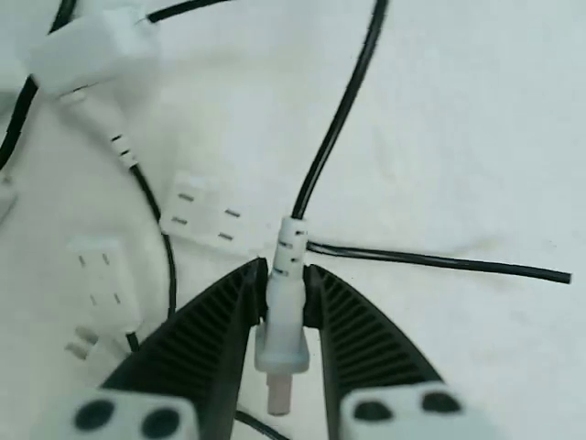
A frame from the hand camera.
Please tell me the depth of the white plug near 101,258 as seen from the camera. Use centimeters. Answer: 22.6 centimeters
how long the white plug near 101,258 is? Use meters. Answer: 0.059 meters
